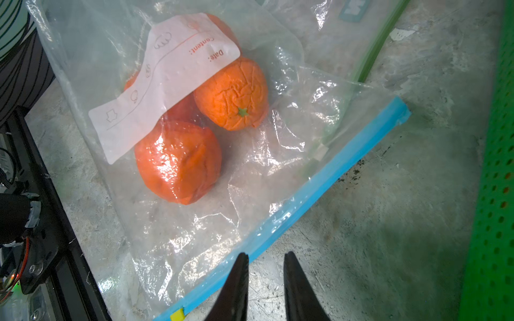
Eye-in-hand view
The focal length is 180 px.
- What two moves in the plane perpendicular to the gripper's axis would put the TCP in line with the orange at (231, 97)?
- 2.7 cm to the left / 6.3 cm up
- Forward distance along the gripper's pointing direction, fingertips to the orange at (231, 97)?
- 9.2 cm
